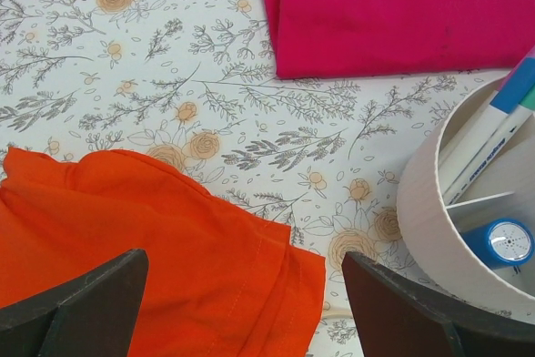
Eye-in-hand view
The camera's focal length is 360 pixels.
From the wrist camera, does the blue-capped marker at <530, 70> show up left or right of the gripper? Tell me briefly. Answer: Right!
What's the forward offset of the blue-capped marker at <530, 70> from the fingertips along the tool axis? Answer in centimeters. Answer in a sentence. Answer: It's 11.2 cm.
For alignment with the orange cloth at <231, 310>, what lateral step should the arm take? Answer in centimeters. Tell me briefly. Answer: 1.0 cm left, approximately.
